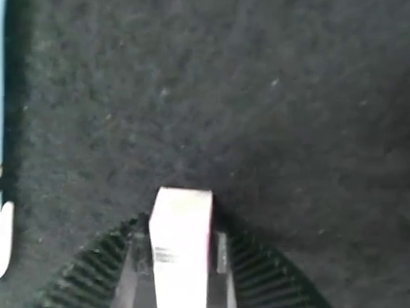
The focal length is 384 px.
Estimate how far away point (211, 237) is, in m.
0.118
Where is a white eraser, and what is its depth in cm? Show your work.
Location: (179, 259)
Edges: (153, 263), (208, 266)
Size in pixels = √((208 - 153)² + (266 - 263)²) = 55 px
Actual size ≈ 1.8 cm
Depth = focal length × actual size / size in pixels = 384 × 1.8 / 55 = 12.6 cm
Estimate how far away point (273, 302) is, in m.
0.091
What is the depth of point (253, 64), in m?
0.089
